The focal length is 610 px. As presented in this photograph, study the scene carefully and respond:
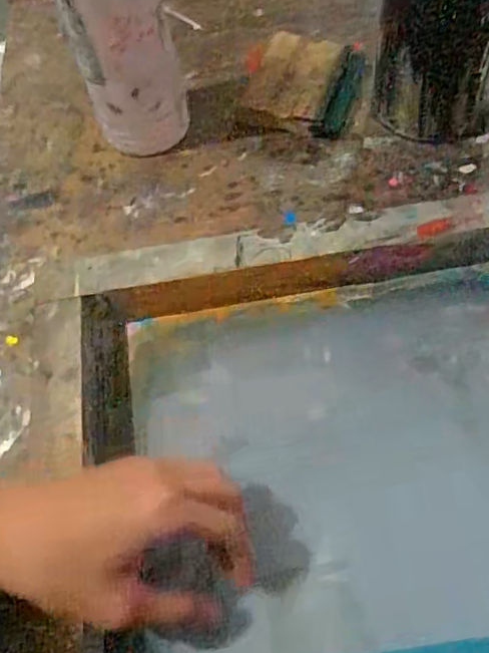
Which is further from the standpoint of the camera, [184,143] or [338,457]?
[184,143]

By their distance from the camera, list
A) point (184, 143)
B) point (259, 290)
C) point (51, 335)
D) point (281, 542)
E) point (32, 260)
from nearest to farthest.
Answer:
1. point (281, 542)
2. point (51, 335)
3. point (259, 290)
4. point (32, 260)
5. point (184, 143)

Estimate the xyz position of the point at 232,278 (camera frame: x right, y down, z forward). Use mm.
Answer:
(-8, -36, 454)

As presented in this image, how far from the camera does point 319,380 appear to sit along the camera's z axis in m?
0.437

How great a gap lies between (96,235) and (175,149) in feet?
0.373

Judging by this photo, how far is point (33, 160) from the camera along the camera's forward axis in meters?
0.588

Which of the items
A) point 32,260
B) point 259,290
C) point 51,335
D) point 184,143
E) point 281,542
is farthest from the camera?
point 184,143

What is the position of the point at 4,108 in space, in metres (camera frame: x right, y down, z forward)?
(-0.245, -0.223, 0.636)

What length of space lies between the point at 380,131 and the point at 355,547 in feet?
1.196

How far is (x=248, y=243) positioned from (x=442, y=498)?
9.13 inches

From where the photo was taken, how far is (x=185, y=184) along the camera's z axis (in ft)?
1.804

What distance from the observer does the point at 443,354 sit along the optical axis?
1.448 ft

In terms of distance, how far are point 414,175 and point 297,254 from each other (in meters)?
0.162

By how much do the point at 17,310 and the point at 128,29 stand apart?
233 millimetres

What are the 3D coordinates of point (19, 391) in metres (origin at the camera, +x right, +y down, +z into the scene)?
(-0.166, 0.048, 0.461)

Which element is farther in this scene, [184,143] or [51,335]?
[184,143]

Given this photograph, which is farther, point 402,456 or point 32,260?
point 32,260

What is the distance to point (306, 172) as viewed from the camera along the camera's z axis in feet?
1.794

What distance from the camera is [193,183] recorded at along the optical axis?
21.62 inches

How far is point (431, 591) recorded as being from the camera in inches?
16.29

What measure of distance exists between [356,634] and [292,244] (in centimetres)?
27.6

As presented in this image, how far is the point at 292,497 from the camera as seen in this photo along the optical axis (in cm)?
42.6

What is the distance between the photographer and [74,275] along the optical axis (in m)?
0.453
